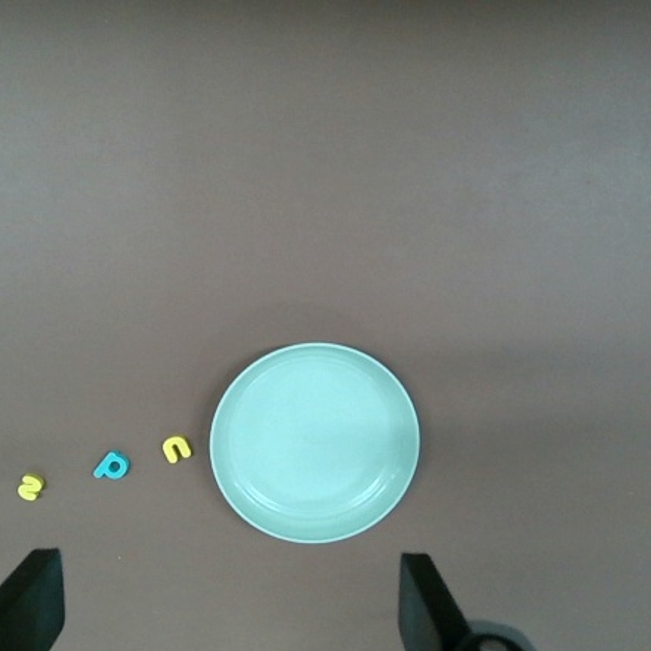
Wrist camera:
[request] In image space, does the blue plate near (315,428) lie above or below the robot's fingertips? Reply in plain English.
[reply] In the photo, the blue plate near (315,428) is above the robot's fingertips.
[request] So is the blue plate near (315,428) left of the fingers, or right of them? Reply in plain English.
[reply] Horizontally, the blue plate is offset from the gripper to the right.
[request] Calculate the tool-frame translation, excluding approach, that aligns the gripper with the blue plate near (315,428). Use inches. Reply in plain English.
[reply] To center the blue plate near (315,428) on the tool axis, the gripper moves 2.2 inches right and 2.2 inches down.
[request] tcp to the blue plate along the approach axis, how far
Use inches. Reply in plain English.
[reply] Ignoring sideways offset, the blue plate is ahead of the fingertips along the tool axis by 15.4 inches.
